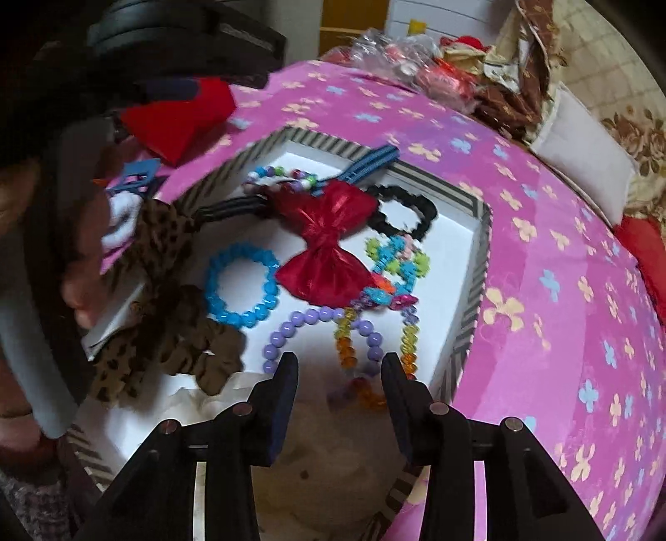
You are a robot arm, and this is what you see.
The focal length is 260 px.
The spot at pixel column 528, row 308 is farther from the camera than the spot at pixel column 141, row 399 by 6 centimeters.
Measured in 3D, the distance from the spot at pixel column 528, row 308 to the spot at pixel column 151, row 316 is 30 centimeters.
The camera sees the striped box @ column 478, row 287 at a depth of 15 centimeters.
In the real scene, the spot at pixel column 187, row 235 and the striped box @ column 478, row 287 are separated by 21 centimeters, point to point.
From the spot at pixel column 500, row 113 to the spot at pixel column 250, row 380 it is 84 centimeters.
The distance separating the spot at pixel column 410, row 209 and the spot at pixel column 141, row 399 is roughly 27 centimeters.
